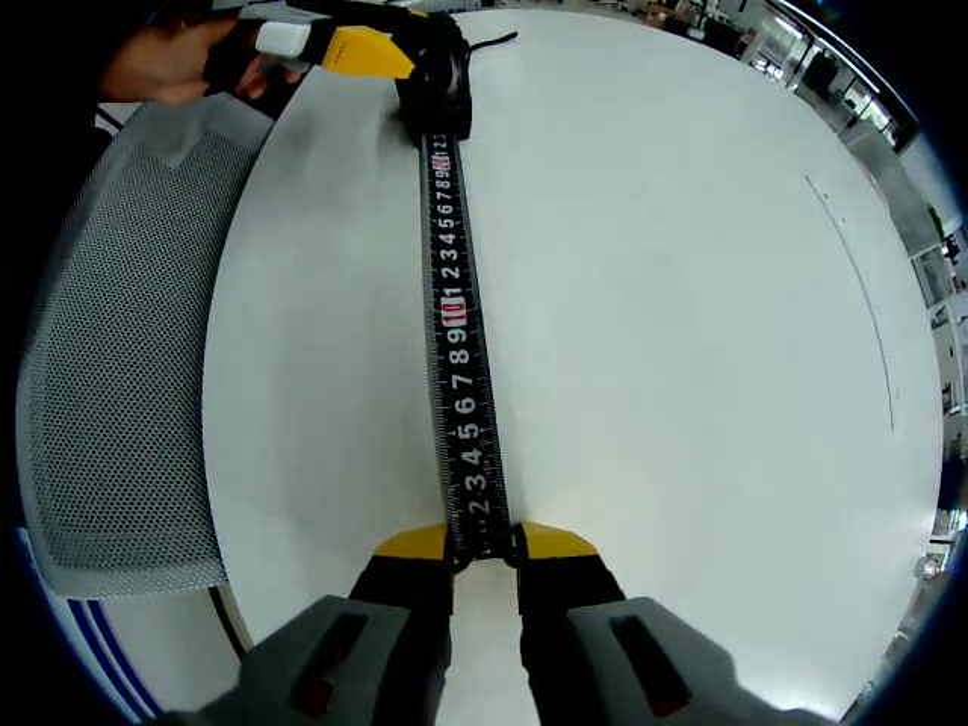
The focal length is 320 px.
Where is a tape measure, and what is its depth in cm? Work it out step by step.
Pixel: (462, 400)
Opposite edges: (428, 353), (486, 345)
Apparent size = √((486 − 428)² + (353 − 345)²) = 59 px
Actual size ≈ 2.4 cm
Depth = focal length × actual size ÷ apparent size = 320 × 2.4 ÷ 59 = 13.0 cm
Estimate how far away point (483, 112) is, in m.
0.177
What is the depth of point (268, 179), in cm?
18.0
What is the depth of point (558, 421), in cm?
13.4
